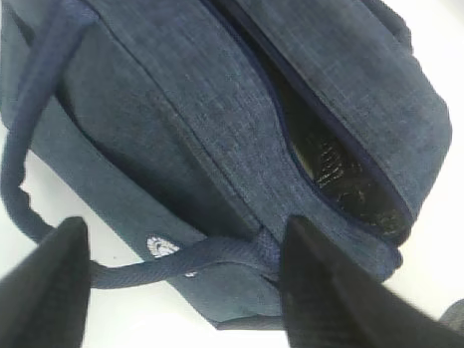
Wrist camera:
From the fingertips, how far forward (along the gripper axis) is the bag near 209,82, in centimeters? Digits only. 7.4
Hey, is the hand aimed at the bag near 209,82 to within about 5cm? Yes.
